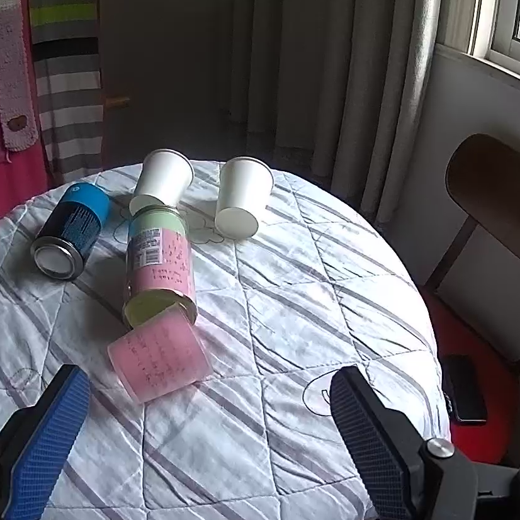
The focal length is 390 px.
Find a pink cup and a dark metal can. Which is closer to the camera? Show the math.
Pink cup: at (160, 356), depth: about 28.5 cm
Dark metal can: at (62, 245), depth: about 38.8 cm
Comparison: 28.5 < 38.8
Closer to the camera: pink cup
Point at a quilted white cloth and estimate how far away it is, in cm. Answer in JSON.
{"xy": [226, 486], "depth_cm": 25.4}
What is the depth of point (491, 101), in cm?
60.3
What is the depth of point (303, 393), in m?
0.312
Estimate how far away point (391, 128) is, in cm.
79.2
